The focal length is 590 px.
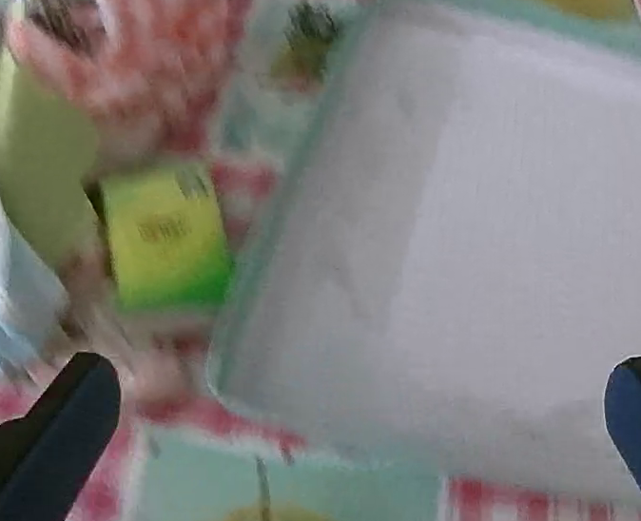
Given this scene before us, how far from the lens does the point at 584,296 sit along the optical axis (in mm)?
230

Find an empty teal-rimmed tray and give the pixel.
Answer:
(537, 201)

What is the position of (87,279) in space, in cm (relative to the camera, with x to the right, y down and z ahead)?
(-9.3, 1.0, 22.1)

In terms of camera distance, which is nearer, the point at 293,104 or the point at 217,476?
the point at 217,476

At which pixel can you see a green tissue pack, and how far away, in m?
[167, 238], 0.219 m

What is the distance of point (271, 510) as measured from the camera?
0.664 feet

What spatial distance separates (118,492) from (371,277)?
13.4 centimetres

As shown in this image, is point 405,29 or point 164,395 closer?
point 164,395

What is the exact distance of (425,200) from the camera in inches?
9.91

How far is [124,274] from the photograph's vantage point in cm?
21.1

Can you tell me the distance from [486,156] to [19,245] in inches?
8.03

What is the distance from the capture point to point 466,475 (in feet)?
0.669

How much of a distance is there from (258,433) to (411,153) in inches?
5.51

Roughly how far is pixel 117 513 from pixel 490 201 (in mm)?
204

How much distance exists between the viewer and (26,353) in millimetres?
200

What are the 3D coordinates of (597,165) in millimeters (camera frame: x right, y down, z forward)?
(134, -43, 257)

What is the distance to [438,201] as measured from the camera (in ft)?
0.826

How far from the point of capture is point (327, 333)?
228 millimetres

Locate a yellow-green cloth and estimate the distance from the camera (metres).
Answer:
(25,125), 0.208 metres

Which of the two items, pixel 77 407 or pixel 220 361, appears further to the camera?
pixel 220 361

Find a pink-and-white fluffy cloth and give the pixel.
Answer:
(147, 30)
